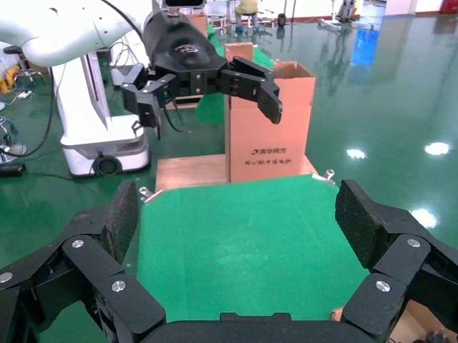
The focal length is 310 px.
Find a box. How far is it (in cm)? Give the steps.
Position in the image: (264, 144)
Opposite edges: (226, 122), (309, 121)
Size in pixels = √((309 − 226)² + (122 − 121)²) = 83 px
Real size ≈ 38.0 cm
Distance from the camera = focal length × real size ÷ size in pixels = 310 × 38.0 ÷ 83 = 141.9 cm
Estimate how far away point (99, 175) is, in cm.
220.5
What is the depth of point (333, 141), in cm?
233.3
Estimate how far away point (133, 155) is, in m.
2.09
